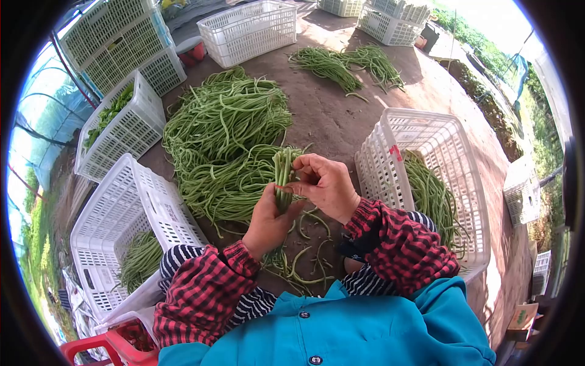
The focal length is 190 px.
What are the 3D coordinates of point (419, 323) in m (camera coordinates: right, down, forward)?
(0.149, 0.163, 0.135)

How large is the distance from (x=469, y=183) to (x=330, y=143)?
25.50 inches

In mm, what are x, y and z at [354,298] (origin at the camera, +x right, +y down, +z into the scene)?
(98, 182, 246)

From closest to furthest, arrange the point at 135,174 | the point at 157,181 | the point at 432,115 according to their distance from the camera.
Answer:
1. the point at 135,174
2. the point at 432,115
3. the point at 157,181

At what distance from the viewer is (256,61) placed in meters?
1.042

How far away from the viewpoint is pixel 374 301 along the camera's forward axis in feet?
0.724

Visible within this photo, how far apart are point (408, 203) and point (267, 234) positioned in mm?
376

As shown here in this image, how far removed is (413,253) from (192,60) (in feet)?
5.568

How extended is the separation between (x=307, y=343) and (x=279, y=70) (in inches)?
46.48

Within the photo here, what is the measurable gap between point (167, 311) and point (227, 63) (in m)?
1.244

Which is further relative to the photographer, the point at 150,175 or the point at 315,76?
the point at 315,76

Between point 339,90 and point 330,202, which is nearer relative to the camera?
point 330,202

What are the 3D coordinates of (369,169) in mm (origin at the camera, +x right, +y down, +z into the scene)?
(284, -57, 650)

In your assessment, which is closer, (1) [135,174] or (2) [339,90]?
(1) [135,174]

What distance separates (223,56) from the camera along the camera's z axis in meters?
0.905

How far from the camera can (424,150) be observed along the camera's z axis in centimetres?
75.4

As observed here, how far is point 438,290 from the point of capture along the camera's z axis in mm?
170

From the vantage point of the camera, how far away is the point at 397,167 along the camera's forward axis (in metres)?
0.452

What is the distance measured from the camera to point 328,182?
255mm

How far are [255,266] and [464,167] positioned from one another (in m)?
0.798

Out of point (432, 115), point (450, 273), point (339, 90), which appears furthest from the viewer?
point (339, 90)

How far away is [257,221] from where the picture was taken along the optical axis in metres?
0.268

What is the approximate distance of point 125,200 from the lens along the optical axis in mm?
557
